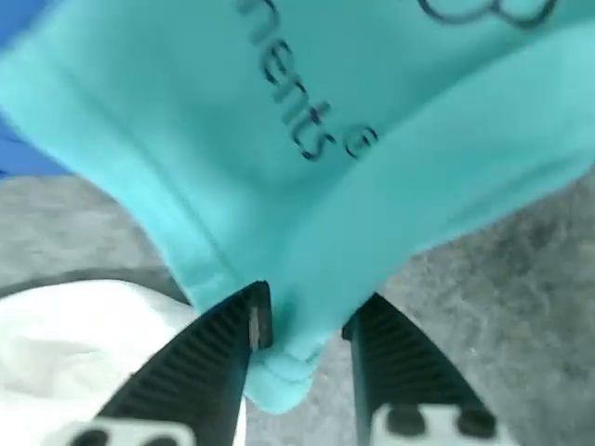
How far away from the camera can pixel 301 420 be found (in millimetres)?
213

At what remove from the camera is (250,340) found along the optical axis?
4.58 inches

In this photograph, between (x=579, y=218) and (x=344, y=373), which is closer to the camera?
(x=579, y=218)

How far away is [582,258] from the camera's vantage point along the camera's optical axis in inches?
7.02

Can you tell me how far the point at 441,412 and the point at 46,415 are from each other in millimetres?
171

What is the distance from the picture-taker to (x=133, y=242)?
0.174 meters

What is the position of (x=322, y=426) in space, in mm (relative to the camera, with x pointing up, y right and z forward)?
(-103, 13, 215)

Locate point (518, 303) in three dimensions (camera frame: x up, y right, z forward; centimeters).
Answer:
(-3.5, 9.8, 18.6)

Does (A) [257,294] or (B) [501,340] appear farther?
(B) [501,340]

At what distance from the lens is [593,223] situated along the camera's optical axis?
0.172m

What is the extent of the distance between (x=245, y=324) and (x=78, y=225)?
0.099 meters

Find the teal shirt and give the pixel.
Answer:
(373, 187)

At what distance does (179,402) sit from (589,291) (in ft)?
0.598

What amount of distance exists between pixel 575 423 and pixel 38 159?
0.887ft

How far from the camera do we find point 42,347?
7.27 inches

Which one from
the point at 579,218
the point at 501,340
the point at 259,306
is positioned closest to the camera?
the point at 259,306

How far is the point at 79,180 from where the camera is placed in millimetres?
164

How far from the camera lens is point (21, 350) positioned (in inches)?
7.21
